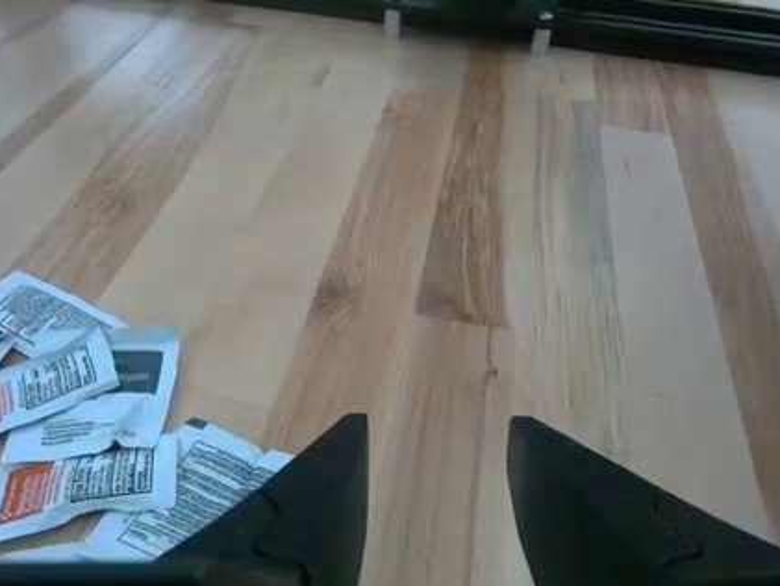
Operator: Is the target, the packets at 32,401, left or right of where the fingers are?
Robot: Left
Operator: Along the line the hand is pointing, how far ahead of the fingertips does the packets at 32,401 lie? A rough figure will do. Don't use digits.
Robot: Four inches
